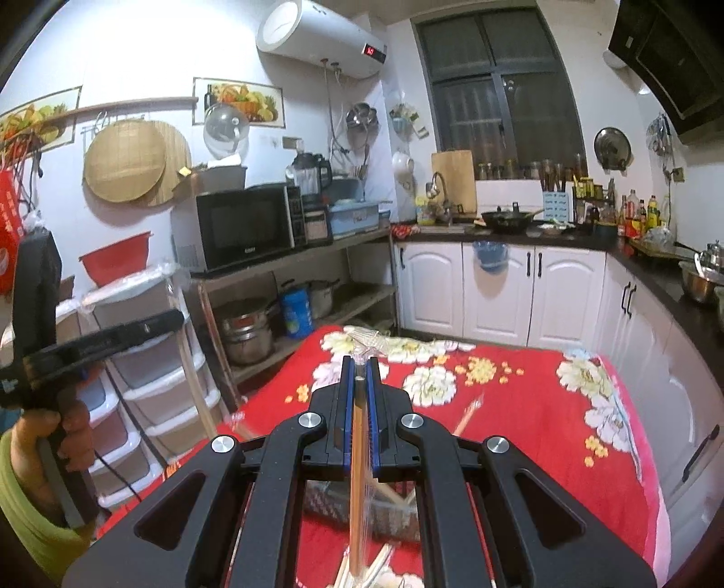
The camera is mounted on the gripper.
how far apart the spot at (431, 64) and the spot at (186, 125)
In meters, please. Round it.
About 1.9 m.
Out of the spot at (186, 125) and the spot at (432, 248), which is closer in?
Closer: the spot at (186, 125)
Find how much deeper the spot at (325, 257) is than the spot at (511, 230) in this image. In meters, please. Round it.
About 0.5 m further away.
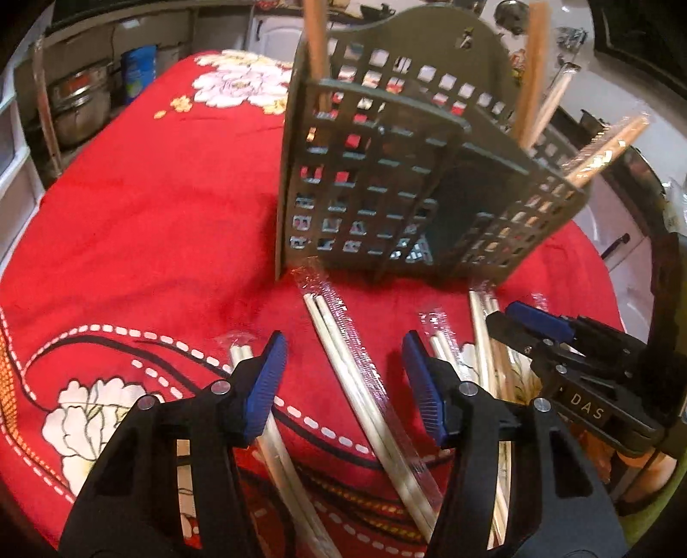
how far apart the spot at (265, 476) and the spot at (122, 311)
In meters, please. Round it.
About 0.1 m.
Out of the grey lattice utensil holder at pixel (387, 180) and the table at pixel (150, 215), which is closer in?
Closer: the grey lattice utensil holder
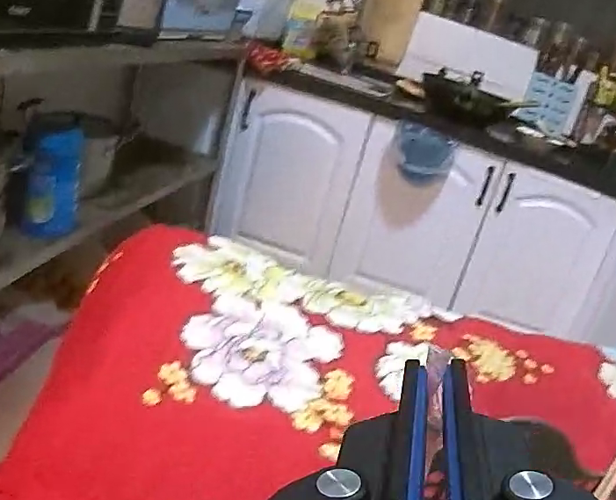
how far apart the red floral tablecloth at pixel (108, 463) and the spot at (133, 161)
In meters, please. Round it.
About 1.2 m.
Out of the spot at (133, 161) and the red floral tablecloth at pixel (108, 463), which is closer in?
Closer: the red floral tablecloth at pixel (108, 463)
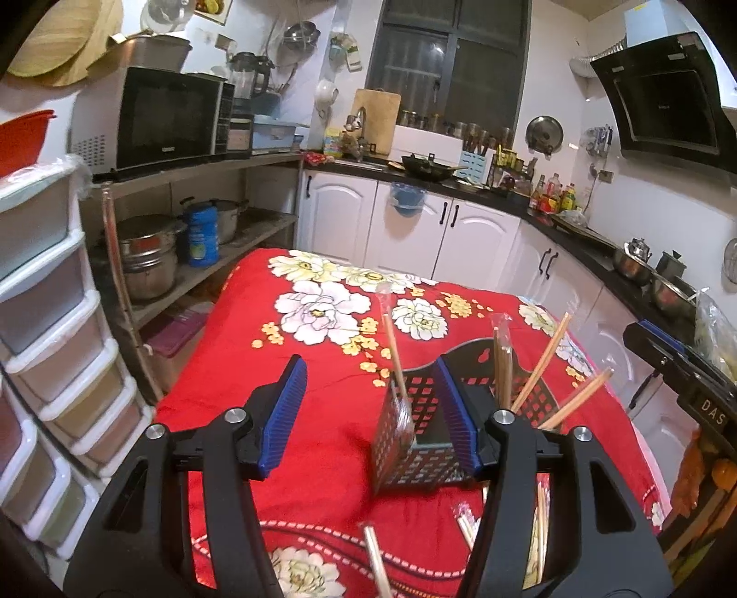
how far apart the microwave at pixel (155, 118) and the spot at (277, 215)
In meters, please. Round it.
About 1.0 m.
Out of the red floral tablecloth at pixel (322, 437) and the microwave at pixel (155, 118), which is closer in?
Closer: the red floral tablecloth
